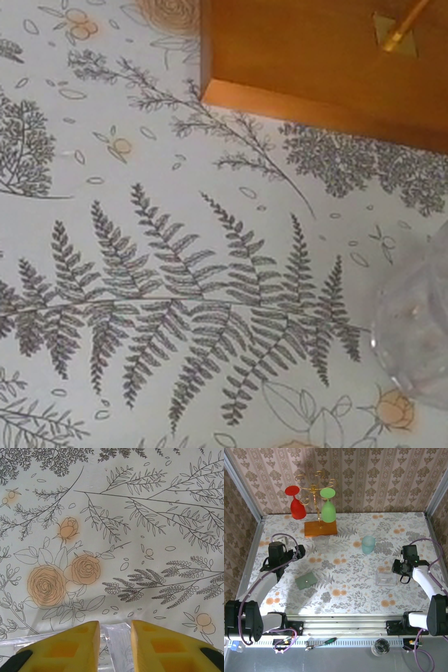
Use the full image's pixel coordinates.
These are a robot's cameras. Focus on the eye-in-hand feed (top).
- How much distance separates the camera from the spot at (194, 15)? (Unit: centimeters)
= 32.7
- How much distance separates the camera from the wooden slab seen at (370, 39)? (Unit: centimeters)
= 33.8
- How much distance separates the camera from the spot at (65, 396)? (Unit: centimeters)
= 22.1
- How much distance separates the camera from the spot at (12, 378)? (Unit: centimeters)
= 21.8
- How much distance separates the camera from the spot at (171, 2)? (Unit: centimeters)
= 32.5
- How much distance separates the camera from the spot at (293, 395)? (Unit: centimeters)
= 24.9
